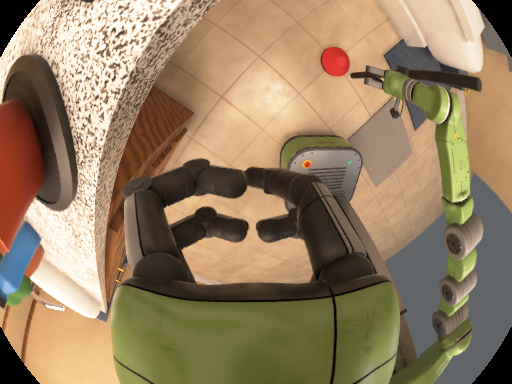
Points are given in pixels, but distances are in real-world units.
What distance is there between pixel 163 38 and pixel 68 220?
25.2 cm

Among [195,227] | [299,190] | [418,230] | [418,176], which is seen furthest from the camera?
[418,230]

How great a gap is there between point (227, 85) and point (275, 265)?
1873 millimetres

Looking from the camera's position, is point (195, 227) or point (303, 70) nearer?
point (195, 227)

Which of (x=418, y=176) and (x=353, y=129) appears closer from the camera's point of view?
(x=353, y=129)

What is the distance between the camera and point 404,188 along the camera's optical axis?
135.3cm

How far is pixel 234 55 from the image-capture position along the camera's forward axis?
689mm

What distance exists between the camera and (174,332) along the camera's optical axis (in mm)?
23

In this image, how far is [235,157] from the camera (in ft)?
3.471

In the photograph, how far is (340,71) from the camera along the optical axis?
0.706 m

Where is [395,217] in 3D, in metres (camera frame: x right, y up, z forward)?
(1.707, -0.312, 1.638)

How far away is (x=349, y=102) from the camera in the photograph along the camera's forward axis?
2.833ft

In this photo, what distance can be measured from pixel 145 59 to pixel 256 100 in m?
0.885

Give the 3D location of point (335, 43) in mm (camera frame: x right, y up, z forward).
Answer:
(438, 819, 641)

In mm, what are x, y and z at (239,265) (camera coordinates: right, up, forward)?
(-189, -843, 1873)

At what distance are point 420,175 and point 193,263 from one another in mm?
2728

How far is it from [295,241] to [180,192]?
1.703 meters

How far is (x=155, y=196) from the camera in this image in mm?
71

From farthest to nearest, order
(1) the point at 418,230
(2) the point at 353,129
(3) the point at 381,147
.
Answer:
(1) the point at 418,230, (3) the point at 381,147, (2) the point at 353,129

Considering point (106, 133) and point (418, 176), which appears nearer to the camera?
point (106, 133)

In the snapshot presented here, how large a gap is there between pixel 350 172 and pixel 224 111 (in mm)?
781

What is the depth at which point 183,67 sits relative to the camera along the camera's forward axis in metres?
0.694

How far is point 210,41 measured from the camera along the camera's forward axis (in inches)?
24.61
